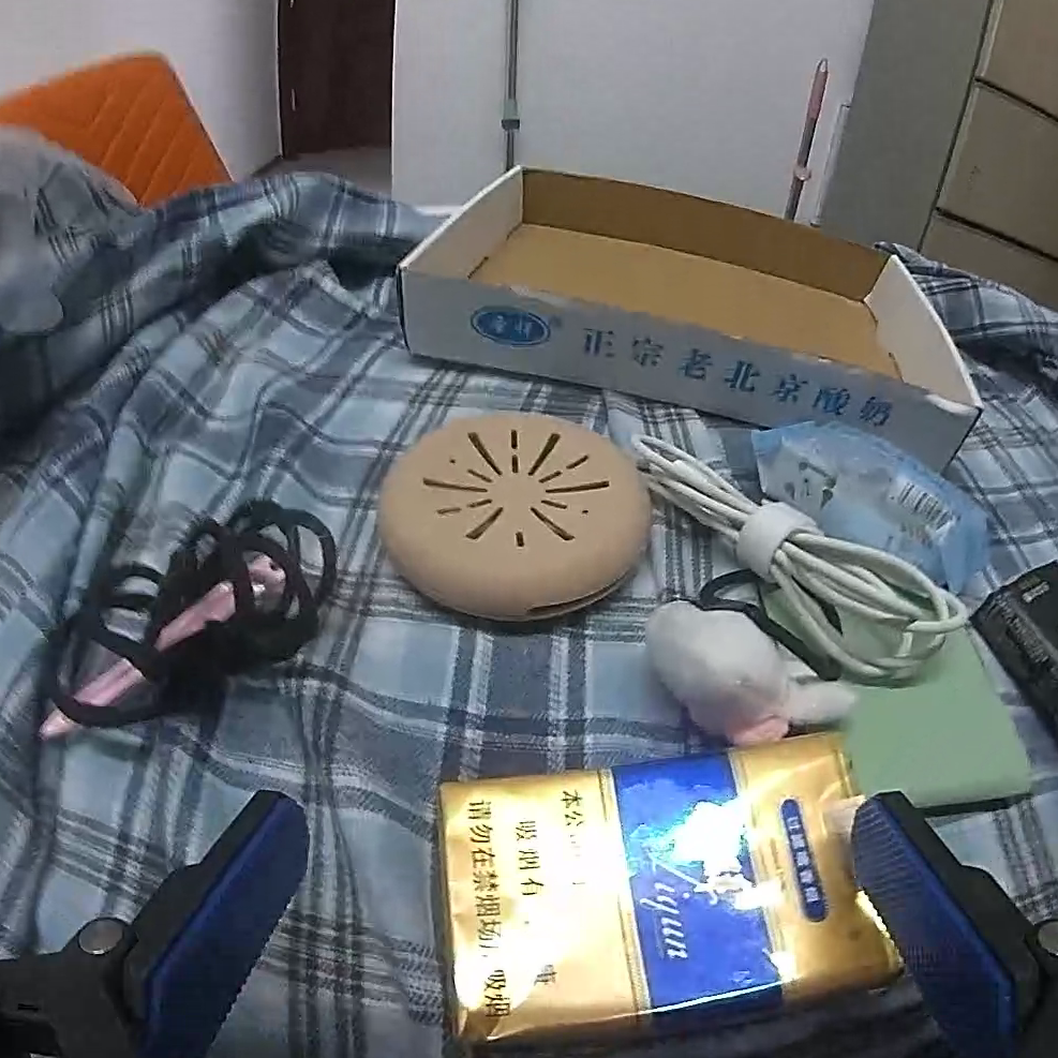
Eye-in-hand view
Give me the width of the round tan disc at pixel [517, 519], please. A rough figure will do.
Roughly 8 centimeters.
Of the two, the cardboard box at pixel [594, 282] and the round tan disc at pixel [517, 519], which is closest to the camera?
The round tan disc.
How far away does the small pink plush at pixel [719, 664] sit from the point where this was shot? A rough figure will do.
Roughly 13 centimeters.
